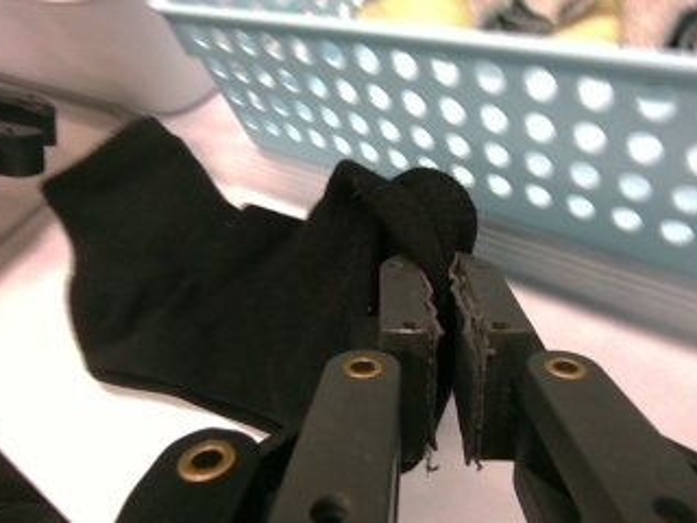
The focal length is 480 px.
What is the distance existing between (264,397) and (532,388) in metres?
0.117

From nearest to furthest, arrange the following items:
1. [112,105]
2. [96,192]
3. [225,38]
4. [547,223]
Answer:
[547,223] → [225,38] → [96,192] → [112,105]

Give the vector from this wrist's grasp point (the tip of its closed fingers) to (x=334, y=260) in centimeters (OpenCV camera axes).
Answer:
(-2.4, -0.7, 6.4)

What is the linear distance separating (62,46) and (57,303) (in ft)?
0.552

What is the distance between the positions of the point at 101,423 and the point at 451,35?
183 millimetres

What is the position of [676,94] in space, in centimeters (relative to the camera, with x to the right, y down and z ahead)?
(7.8, -4.0, 10.6)

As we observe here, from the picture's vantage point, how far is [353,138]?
20.1 cm

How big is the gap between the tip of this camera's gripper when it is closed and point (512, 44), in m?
0.068

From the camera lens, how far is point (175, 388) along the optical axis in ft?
0.594

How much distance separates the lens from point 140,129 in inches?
10.67

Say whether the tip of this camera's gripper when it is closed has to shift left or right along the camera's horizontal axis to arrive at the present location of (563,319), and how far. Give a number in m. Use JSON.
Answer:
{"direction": "right", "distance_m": 0.054}

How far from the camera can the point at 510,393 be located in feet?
0.245

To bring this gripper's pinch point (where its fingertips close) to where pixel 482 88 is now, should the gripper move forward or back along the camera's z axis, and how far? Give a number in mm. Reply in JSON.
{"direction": "forward", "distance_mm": 29}

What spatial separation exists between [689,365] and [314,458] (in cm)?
13.5

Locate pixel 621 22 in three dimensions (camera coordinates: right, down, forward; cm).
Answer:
(13.1, -11.4, 21.4)

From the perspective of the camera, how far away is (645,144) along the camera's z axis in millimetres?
121

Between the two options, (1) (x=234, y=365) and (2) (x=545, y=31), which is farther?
(2) (x=545, y=31)

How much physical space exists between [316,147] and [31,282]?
6.25 inches

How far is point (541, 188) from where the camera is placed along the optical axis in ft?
0.520

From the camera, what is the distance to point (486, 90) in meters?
0.139

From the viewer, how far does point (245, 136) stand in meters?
0.277

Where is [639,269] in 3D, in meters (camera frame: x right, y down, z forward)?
(0.102, 0.003, 0.157)

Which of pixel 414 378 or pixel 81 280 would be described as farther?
pixel 81 280

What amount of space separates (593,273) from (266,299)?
0.122 metres

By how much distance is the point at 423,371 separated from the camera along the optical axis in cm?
7.7

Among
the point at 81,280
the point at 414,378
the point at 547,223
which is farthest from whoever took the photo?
the point at 81,280

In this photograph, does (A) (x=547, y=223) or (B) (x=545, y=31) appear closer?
(A) (x=547, y=223)
